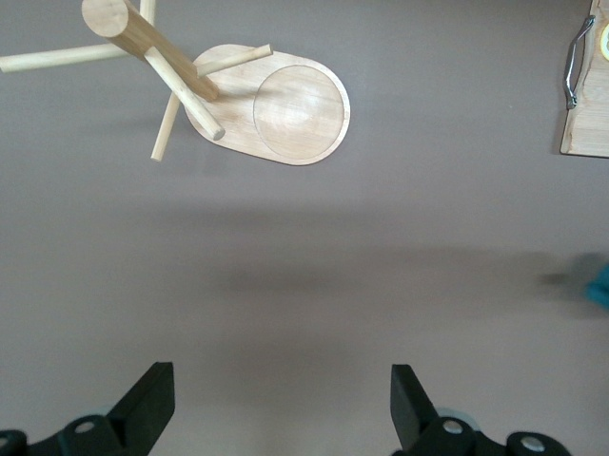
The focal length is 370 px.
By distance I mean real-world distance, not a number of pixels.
How far is it from pixel column 533, row 385 over to pixel column 327, row 419?
Answer: Straight line: 34.9 centimeters.
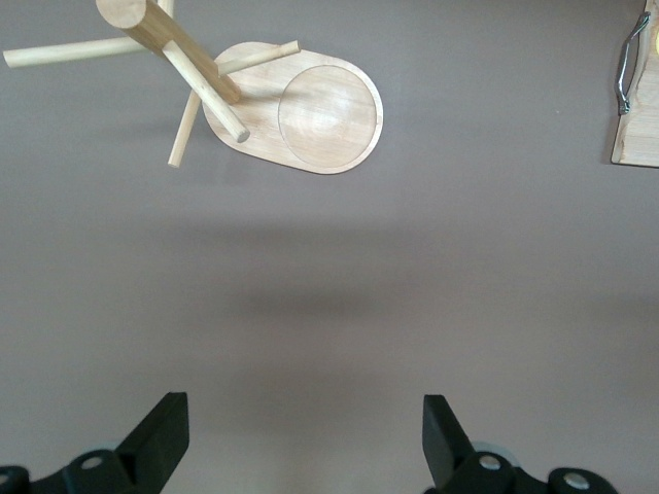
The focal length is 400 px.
How far is it from pixel column 204, row 133 over to pixel column 507, row 180?
Answer: Straight line: 39.1 centimeters.
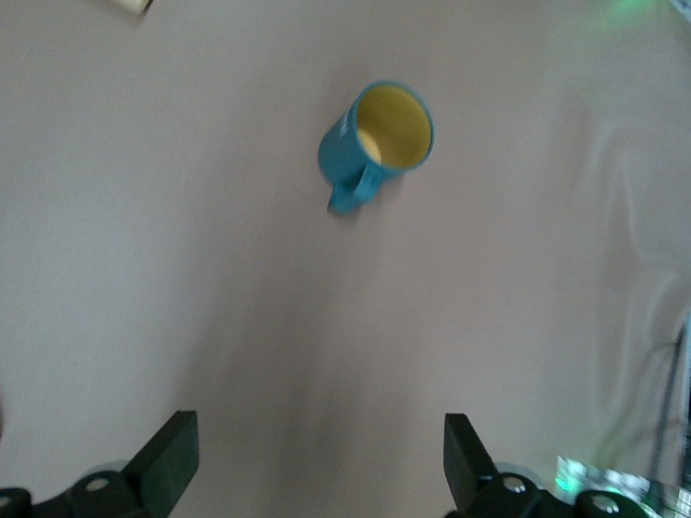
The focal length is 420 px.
How far is it from pixel column 299, row 135 over to pixel column 581, row 16?
Answer: Straight line: 52.9 centimeters.
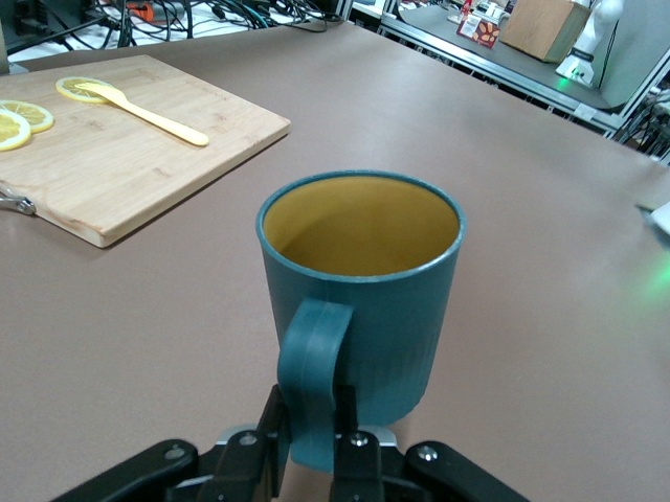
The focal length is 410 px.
How far is it from pixel column 431, row 480 over to pixel column 489, row 332?
Answer: Straight line: 30.0 centimeters.
